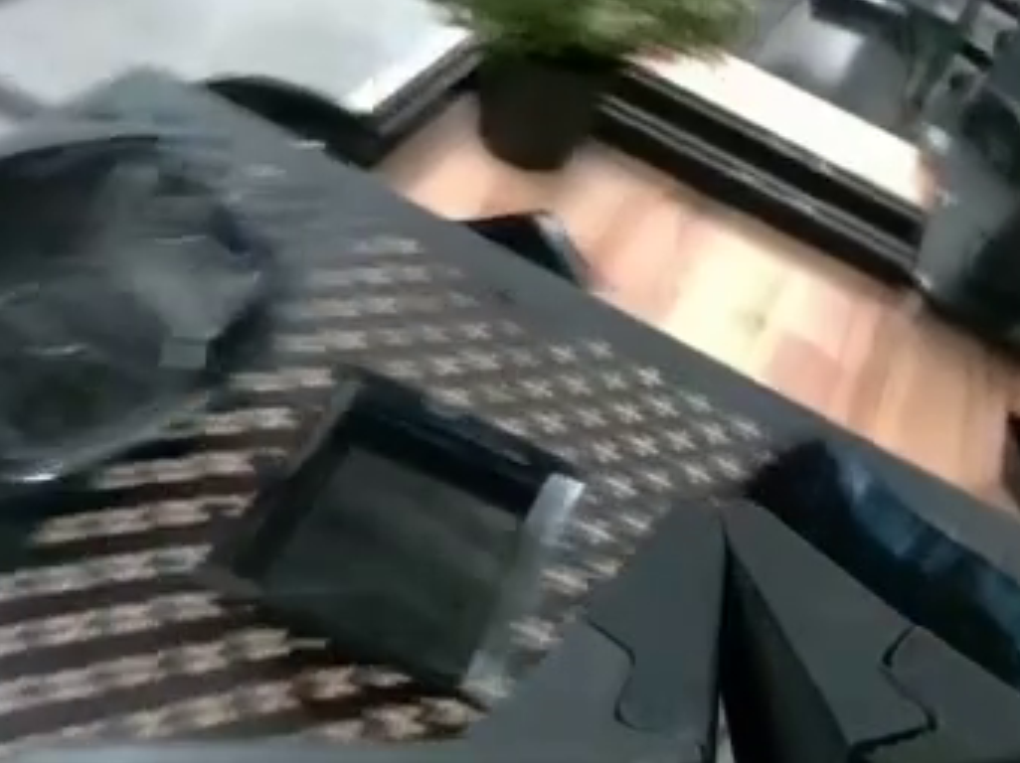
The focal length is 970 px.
The plates less wide than 25 mm? -> No
